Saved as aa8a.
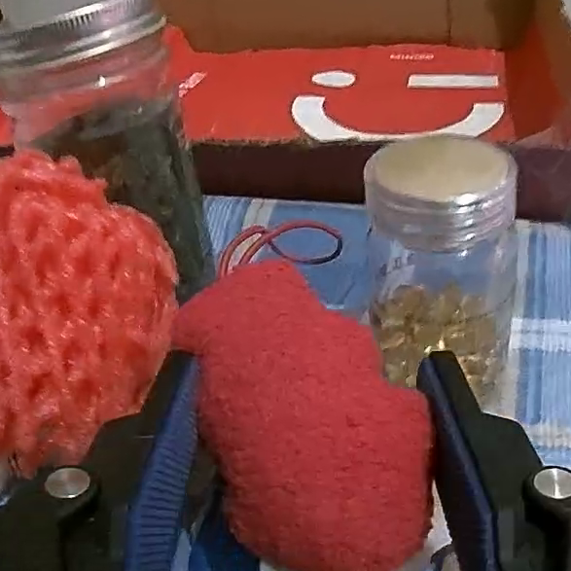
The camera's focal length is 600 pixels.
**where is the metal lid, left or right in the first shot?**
right

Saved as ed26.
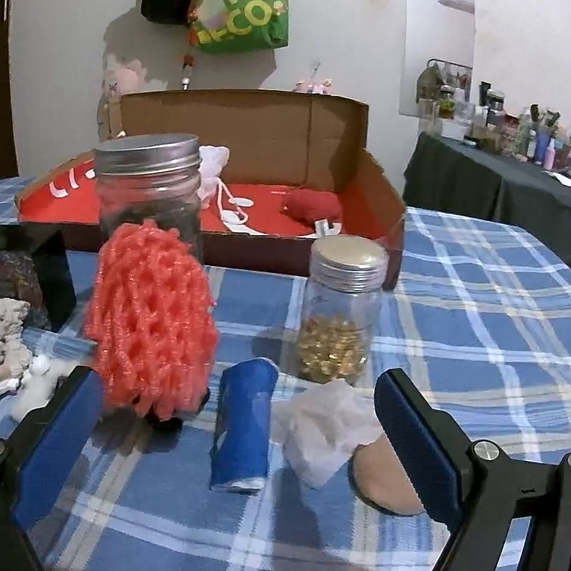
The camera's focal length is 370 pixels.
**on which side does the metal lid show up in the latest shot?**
left

